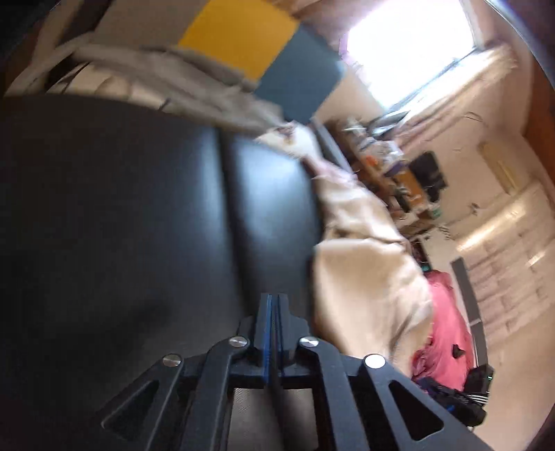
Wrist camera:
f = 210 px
Query: What is the depth value of the surface at (407, 174)? I need it in cm.
Result: roughly 190.6cm
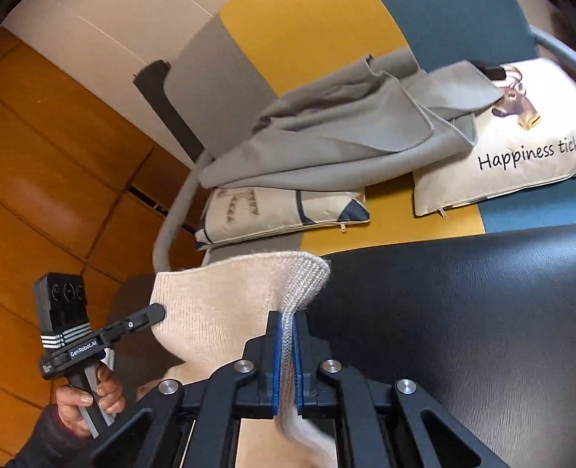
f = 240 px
Query: What is the depth value of the surface at (284, 165)? I need it in cm.
Result: roughly 50.6cm
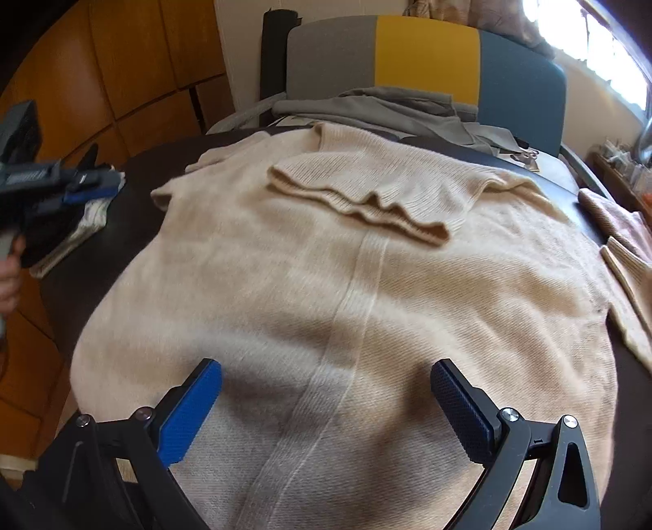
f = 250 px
Query: What is the depth value of the surface at (524, 245)? I need it in cm.
Result: roughly 18.1cm
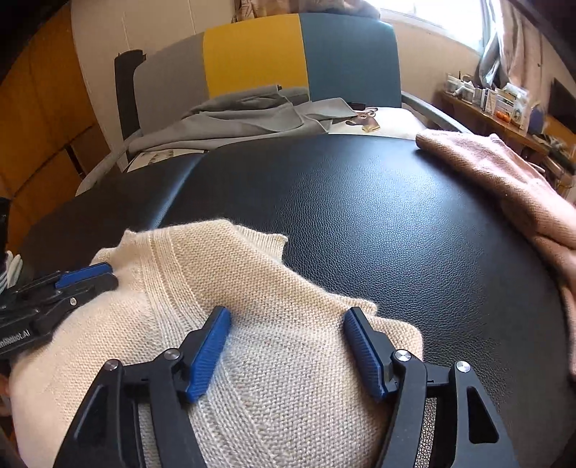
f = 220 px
Query: What is the depth value of the surface at (370, 350)? I need it in cm.
Result: roughly 7.9cm
